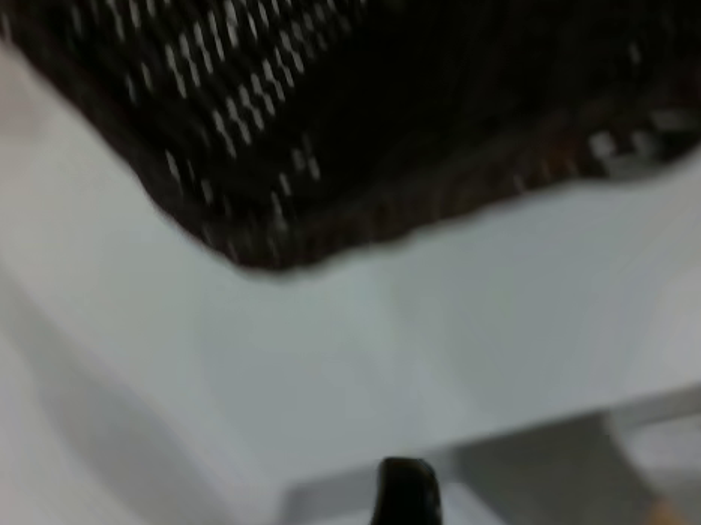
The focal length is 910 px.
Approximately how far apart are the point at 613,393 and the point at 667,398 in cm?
2.1

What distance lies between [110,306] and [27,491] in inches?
14.00

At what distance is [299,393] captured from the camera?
0.494 m

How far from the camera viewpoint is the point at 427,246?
0.379 meters

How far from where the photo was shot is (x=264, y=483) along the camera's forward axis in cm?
57.8

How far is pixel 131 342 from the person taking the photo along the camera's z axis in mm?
551

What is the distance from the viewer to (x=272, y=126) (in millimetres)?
277

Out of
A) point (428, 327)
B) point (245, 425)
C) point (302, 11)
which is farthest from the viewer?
point (245, 425)

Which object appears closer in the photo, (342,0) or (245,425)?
(342,0)

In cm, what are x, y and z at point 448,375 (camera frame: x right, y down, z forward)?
(4.5, 5.2, 42.2)

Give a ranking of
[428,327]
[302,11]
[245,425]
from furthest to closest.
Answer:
[245,425], [428,327], [302,11]

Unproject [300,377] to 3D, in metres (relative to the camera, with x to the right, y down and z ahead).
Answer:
(-0.026, 0.061, 0.483)

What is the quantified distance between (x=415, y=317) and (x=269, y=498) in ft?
0.764

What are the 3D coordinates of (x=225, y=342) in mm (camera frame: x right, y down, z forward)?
(-68, 44, 498)

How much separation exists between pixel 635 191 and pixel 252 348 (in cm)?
24.0

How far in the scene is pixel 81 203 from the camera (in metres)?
0.484

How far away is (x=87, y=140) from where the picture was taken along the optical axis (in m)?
0.449

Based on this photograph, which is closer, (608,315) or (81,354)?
(608,315)

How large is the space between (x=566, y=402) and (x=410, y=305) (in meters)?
0.078

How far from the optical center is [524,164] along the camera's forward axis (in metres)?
0.218

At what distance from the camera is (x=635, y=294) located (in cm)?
34.1

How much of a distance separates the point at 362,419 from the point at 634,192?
0.214 meters

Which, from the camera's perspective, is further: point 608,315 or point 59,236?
point 59,236
